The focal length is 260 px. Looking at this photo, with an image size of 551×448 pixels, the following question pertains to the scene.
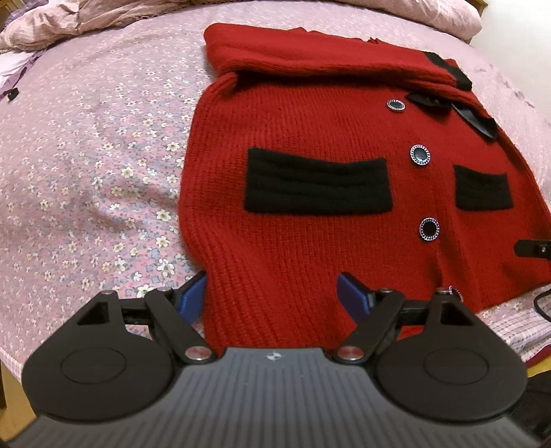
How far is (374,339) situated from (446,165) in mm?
224

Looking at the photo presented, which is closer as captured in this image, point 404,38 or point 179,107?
point 179,107

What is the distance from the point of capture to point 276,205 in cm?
18.2

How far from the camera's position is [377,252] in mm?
184

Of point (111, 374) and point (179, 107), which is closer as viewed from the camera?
point (111, 374)

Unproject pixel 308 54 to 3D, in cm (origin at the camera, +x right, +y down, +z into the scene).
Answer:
(3.9, -18.7, 25.3)

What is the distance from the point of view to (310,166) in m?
0.190

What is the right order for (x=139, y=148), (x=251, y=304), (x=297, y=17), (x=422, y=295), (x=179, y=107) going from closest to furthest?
(x=251, y=304) → (x=422, y=295) → (x=139, y=148) → (x=179, y=107) → (x=297, y=17)

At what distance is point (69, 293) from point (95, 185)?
0.092 metres

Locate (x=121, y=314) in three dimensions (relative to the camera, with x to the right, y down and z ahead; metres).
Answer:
(-0.054, 0.034, 0.074)

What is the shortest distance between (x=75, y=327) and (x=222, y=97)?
8.43 inches

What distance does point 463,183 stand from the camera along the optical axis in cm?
21.1

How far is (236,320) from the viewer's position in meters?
0.137

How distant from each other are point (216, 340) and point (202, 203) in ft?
0.295

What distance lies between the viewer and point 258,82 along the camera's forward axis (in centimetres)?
24.3

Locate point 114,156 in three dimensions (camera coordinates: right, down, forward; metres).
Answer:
(-0.139, -0.052, 0.188)

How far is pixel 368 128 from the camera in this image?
0.723ft

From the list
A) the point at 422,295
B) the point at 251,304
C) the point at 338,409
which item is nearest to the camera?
the point at 338,409

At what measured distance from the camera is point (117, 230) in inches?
6.50

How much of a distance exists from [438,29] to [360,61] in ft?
2.508

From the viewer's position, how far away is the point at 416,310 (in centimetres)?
8.6

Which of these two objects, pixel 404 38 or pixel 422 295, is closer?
pixel 422 295

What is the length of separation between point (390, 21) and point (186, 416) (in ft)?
2.696
